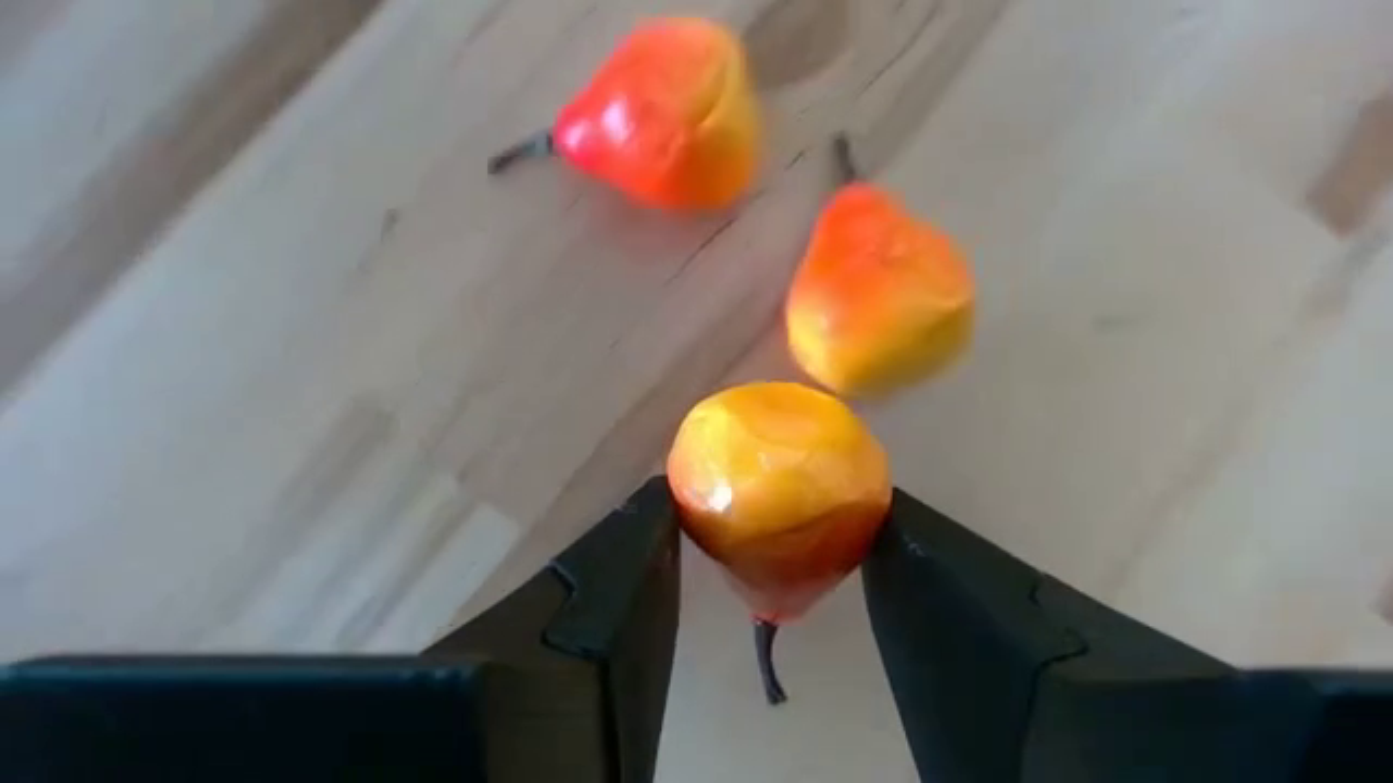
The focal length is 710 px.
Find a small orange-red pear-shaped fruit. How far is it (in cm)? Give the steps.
Position in the image: (778, 483)
Opposite edges: (717, 563), (886, 478)
Span in pixels = √((886 − 717)² + (563 − 478)²) = 189 px
Physical span ≈ 2.5 cm
Distance = focal length × physical span ÷ span in pixels = 710 × 2.5 ÷ 189 = 9.4 cm
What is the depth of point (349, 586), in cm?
12.4
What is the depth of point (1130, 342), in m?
0.13
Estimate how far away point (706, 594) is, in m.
0.13
